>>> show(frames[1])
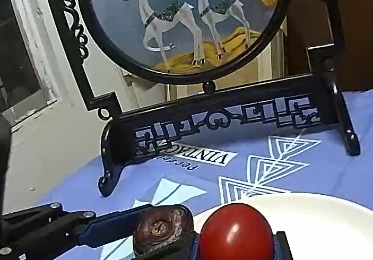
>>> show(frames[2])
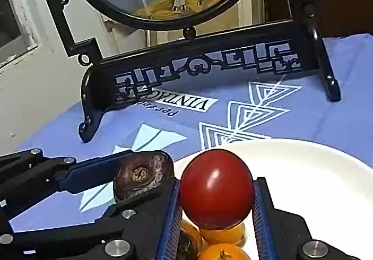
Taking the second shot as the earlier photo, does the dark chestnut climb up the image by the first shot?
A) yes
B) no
B
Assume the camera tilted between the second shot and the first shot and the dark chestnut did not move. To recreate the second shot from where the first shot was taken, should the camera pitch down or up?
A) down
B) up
A
